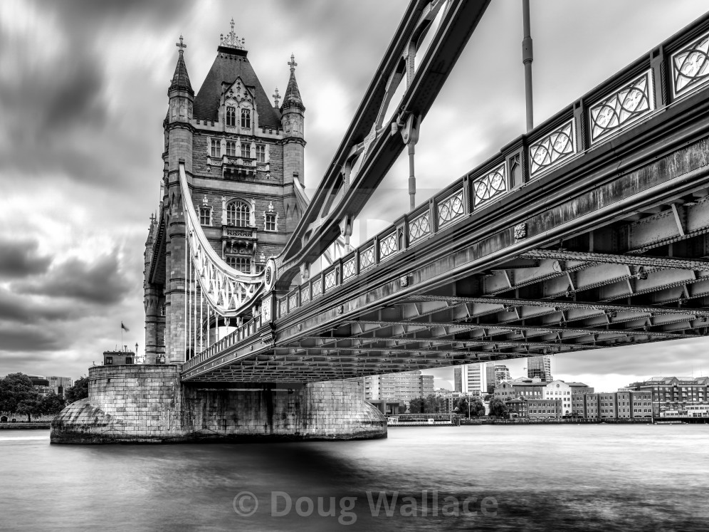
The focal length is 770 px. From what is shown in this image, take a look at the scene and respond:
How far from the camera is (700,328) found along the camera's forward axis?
70.3ft

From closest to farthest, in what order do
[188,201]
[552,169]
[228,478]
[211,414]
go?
[552,169]
[228,478]
[211,414]
[188,201]

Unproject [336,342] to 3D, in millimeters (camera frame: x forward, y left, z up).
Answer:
(26715, 631, -2650)

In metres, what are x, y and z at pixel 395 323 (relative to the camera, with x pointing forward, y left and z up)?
(20.89, -1.11, -1.57)

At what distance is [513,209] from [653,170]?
2819 millimetres

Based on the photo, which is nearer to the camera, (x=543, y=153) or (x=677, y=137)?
(x=677, y=137)

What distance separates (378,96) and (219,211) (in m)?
45.5

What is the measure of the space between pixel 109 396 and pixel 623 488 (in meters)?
34.2

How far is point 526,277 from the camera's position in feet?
48.2

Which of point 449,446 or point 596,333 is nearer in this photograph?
point 596,333

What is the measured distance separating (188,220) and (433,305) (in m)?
43.2

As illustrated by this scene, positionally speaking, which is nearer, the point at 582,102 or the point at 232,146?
the point at 582,102

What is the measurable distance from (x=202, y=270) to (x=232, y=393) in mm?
9946

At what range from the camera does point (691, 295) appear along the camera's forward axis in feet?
51.4

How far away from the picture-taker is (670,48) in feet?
25.9

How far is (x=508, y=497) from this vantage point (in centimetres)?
2406

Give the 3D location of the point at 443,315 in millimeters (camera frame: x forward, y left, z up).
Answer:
(21187, -2450, -1377)

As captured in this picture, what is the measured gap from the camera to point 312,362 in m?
33.8

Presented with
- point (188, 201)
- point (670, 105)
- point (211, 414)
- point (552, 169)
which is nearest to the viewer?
point (670, 105)

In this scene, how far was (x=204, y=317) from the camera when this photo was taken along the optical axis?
2392 inches

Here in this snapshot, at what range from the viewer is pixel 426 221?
1447cm

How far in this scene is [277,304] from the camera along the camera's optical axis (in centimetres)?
2729

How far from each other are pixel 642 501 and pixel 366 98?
49.1 ft
